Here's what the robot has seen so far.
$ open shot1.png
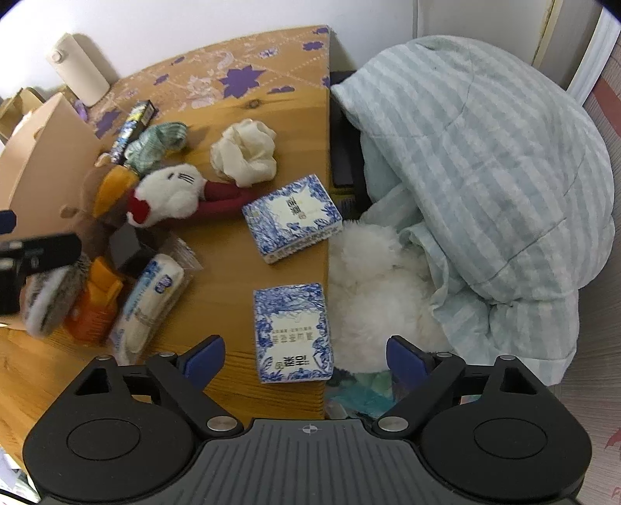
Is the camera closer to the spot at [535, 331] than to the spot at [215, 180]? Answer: yes
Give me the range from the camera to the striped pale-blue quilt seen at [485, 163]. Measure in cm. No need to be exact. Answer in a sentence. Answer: The depth is 19 centimeters.
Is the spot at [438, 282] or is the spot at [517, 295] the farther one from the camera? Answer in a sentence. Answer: It would be the spot at [438, 282].
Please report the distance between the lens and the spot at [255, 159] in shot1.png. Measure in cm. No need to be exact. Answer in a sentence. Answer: The camera is 20 centimeters from the spot at [255, 159] in shot1.png.
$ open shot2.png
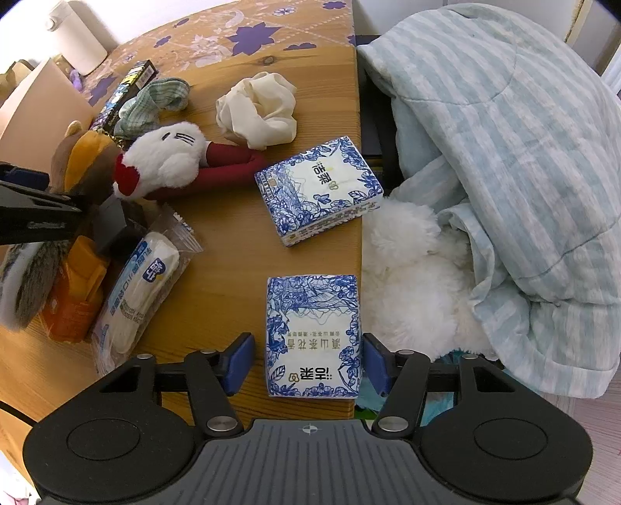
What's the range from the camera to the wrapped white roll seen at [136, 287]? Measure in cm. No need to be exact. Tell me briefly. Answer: Close to 15 centimeters.
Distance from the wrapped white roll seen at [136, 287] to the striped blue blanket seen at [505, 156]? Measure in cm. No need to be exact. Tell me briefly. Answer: 25 centimeters
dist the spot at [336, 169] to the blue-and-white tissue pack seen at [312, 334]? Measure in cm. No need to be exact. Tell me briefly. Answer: About 9 centimeters.
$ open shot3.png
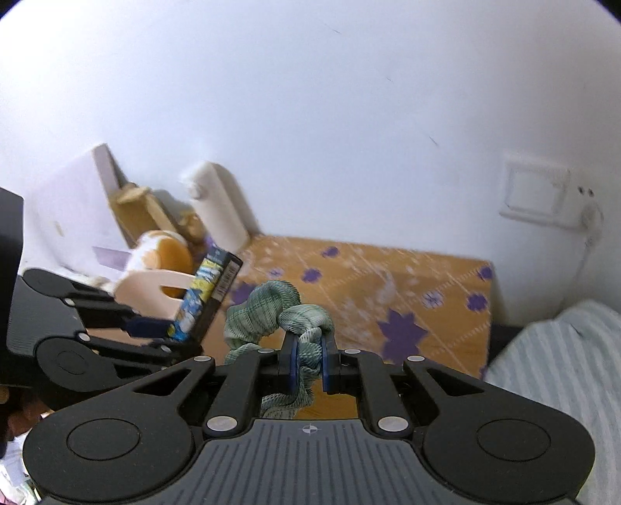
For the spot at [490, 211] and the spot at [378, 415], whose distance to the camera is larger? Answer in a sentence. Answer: The spot at [490, 211] is farther.
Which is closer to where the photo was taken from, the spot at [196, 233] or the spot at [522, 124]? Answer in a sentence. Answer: The spot at [522, 124] is in front.
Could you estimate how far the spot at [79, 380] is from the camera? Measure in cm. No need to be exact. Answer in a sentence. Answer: That's 9 centimeters.
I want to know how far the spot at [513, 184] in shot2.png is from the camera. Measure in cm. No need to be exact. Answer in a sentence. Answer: I'd estimate 15 centimeters.
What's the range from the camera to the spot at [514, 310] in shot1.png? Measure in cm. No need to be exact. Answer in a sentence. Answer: I'd estimate 19 centimeters.
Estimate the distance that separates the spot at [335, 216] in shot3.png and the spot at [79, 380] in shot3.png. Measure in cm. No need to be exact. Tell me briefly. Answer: Around 40 centimeters.
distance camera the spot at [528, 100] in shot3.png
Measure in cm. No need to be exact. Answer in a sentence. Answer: The camera is 18 centimeters from the spot at [528, 100] in shot3.png.
